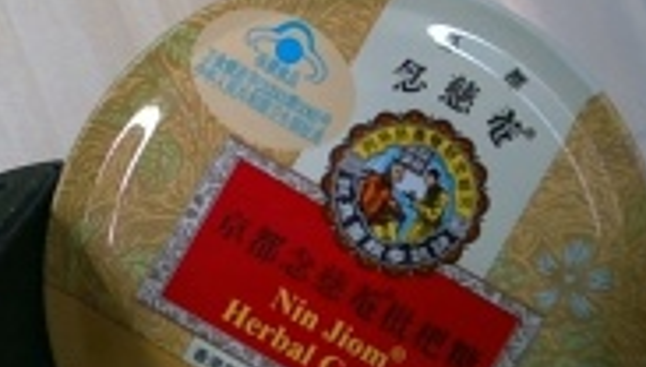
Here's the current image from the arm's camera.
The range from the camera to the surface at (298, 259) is 7.4 centimeters.
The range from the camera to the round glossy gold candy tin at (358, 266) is 7.5 centimeters.
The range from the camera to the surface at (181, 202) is 7.3 centimeters.
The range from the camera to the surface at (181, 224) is 7.3 centimeters.
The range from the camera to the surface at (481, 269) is 7.5 centimeters.
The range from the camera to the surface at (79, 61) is 21.6 centimeters.
